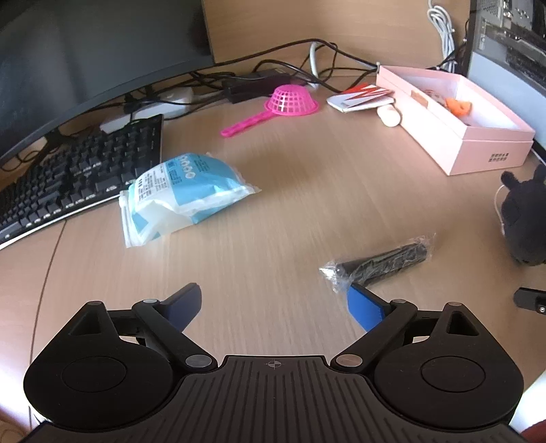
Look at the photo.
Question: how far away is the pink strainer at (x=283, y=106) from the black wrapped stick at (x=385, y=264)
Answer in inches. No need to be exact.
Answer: approximately 11 in

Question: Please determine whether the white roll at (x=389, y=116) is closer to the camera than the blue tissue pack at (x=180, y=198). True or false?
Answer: false

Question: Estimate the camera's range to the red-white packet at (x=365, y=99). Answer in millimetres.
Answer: approximately 311 mm

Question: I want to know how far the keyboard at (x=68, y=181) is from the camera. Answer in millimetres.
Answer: approximately 260 mm

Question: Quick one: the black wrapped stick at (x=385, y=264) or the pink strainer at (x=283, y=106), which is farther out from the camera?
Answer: the pink strainer

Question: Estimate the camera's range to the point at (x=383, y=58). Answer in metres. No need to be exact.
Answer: approximately 0.42 m

